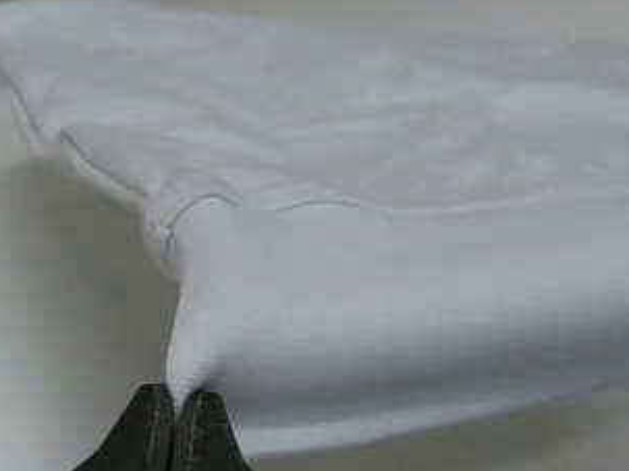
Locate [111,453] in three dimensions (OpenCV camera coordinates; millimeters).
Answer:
(-27, 29, 104)

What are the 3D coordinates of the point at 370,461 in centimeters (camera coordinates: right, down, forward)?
(3.3, 13.4, 48.1)

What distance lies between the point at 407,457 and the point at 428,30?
35.3 centimetres

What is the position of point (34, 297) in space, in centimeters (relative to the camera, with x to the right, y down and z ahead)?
(-16.9, 3.7, 47.5)

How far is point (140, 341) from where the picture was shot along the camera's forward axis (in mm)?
480

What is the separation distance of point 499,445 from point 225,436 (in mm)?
426

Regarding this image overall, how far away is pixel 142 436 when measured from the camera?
0.365ft

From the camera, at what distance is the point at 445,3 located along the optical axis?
27.59 inches

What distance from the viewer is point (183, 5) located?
612 mm

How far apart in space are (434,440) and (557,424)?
0.085 meters

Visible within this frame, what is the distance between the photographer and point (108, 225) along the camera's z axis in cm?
51.4

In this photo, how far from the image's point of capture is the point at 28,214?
50.2 centimetres

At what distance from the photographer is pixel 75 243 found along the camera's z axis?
19.72 inches

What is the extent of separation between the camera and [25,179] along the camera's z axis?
20.27 inches

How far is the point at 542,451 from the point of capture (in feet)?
1.689
